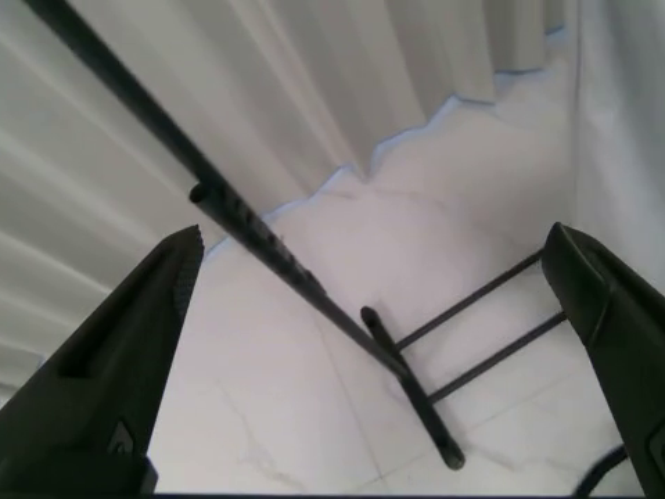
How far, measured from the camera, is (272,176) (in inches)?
51.00

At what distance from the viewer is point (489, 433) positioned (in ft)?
2.912

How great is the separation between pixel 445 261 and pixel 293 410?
51.4 cm

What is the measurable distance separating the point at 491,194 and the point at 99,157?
95.1 centimetres

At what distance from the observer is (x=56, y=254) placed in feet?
3.728

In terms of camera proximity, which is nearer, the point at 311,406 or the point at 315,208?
the point at 311,406

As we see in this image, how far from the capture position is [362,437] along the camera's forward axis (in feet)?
3.200

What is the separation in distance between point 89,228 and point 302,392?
2.310ft

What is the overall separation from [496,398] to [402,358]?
21.5 cm

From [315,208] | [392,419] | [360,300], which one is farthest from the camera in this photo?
[315,208]

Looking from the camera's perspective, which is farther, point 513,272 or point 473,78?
point 473,78

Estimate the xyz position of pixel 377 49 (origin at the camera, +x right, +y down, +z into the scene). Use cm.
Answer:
(11.2, -49.7, 111.8)

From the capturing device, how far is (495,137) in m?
1.226

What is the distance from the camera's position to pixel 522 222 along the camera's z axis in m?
1.077

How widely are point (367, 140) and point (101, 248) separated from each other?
80.0cm

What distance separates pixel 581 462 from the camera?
808 millimetres

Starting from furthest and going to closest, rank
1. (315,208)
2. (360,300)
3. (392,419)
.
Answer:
(315,208) > (360,300) > (392,419)

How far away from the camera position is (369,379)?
3.391 feet

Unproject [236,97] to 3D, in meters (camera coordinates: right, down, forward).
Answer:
(-0.230, -0.363, 1.080)

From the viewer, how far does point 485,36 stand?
1.091 meters

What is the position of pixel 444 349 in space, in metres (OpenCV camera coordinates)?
(0.249, 0.224, 1.003)

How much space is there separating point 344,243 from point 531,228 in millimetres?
477
